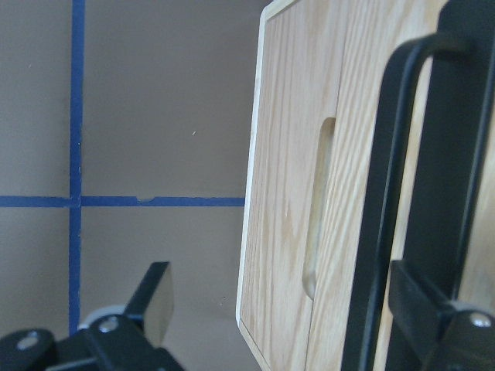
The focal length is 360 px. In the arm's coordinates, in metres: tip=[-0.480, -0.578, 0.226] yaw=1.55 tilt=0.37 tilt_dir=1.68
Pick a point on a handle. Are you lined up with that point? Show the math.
Handle: pixel (320, 185)
Going straight down, the gripper lands at: (191, 190)
Offset right in the picture ≈ 0.062 m
Offset up in the picture ≈ 0.024 m
Picture right, in the arm's axes = (cos(yaw), sin(yaw)) = (cos(1.55), sin(1.55)) = (0.021, 1.000)
Picture up, in the arm's axes = (-sin(yaw), cos(yaw)) = (-1.000, 0.021)
Move = offset right × picture right + offset up × picture up = 0.062 × (0.021, 1.000) + 0.024 × (-1.000, 0.021) = (-0.023, 0.063) m
New position = tip + move = (-0.480, -0.578) + (-0.023, 0.063) = (-0.503, -0.515) m
Distance to move = √((-0.023)² + 0.063²) = 0.067 m
Lined up (within 0.02 m)? 0.067 ≥ 0.02, so no
